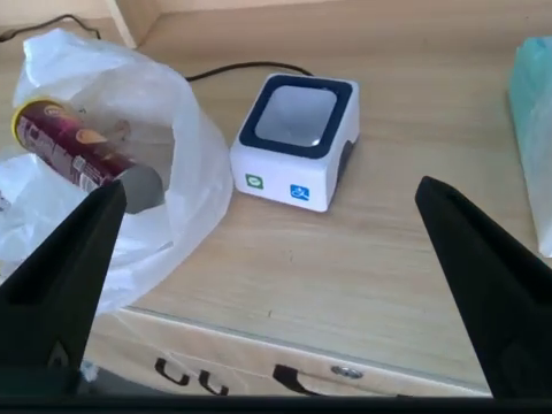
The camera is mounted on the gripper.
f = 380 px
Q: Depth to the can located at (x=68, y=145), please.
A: 13.2 inches
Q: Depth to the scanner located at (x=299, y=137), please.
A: 12.8 inches
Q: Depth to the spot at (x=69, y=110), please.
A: 16.6 inches
